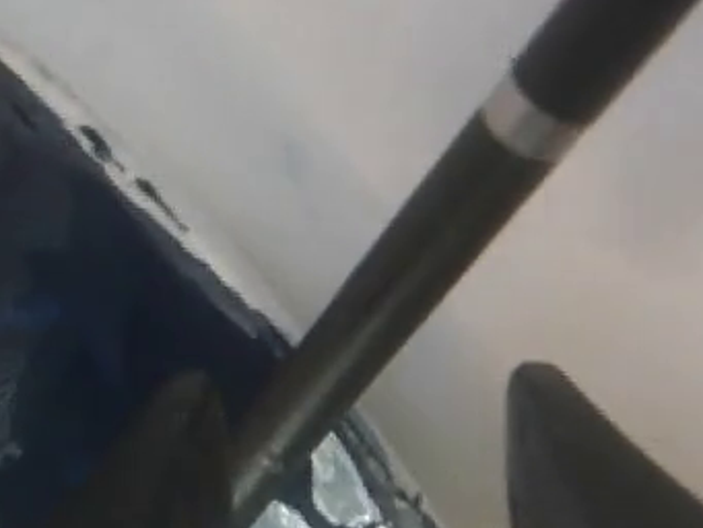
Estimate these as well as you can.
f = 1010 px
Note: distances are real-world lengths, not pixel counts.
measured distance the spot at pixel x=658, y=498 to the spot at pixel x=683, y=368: 6 centimeters.
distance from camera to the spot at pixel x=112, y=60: 16 centimeters.
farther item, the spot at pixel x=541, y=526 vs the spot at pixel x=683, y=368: The spot at pixel x=683, y=368.
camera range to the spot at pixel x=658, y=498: 9 centimeters.
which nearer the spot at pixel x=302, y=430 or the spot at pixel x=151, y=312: The spot at pixel x=302, y=430.
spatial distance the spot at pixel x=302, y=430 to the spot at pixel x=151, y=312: 5 centimeters.
